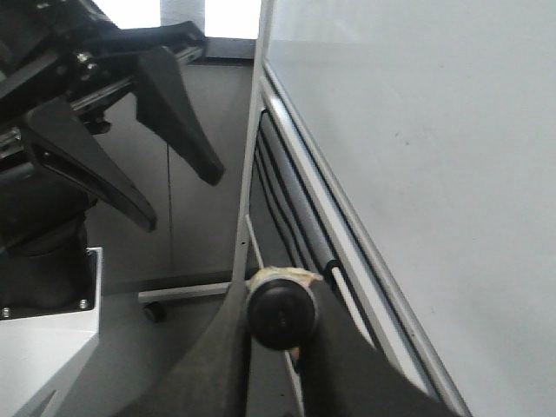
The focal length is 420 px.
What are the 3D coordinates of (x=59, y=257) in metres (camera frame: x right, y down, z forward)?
(-0.198, 0.052, 0.382)

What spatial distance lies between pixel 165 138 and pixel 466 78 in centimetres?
20.3

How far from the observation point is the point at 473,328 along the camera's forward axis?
301 millimetres

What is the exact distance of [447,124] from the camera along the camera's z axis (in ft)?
1.02

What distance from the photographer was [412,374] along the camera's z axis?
38.3 centimetres

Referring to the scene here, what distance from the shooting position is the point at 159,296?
127.2cm

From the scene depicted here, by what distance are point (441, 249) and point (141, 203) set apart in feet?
0.76

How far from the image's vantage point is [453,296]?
31.8 centimetres

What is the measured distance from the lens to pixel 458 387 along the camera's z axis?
1.055 feet

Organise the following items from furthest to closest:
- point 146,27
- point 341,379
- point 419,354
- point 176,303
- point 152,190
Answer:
point 176,303, point 152,190, point 419,354, point 146,27, point 341,379

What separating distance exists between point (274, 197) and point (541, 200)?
556 mm

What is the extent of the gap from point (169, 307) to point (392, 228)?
3.467 ft

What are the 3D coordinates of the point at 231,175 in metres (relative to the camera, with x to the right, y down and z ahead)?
(-0.120, -0.056, 1.020)

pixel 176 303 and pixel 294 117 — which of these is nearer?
pixel 294 117

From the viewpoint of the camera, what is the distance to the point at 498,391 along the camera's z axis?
0.28m

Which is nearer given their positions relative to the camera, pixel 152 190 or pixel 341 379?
pixel 341 379

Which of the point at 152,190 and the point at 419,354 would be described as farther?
the point at 152,190

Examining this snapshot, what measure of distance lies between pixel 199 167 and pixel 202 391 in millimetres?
170

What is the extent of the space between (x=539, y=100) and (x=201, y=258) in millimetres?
1066

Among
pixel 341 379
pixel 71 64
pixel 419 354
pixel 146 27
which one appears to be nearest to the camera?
pixel 341 379

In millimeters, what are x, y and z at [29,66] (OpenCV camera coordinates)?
(-115, -61, 196)

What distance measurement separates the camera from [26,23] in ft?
0.65

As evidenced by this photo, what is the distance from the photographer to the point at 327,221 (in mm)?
542
